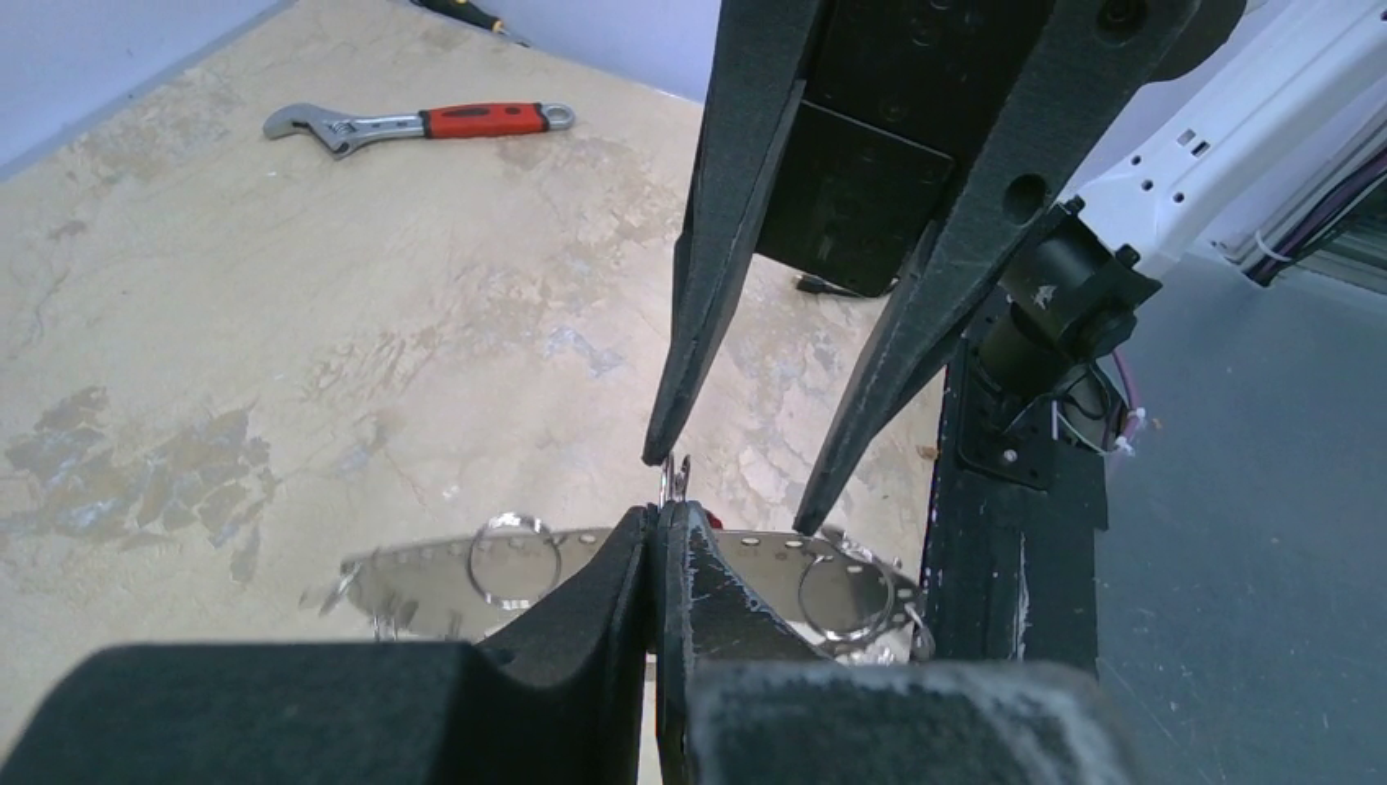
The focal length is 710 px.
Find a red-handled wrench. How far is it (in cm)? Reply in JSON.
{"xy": [470, 121], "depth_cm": 61.6}
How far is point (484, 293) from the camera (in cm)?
52.2
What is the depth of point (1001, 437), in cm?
51.5
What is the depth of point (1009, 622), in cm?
43.5
